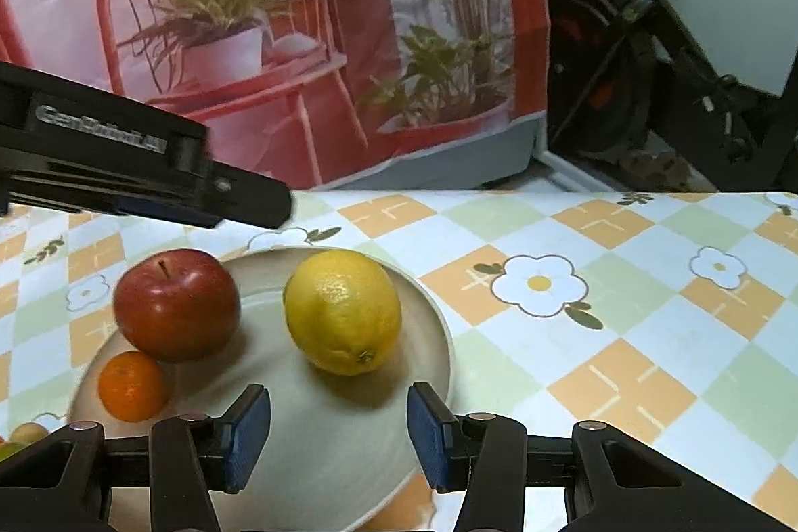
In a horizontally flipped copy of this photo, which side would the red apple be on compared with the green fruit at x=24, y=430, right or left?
left

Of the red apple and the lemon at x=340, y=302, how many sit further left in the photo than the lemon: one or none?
one

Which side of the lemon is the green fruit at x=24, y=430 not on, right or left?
right

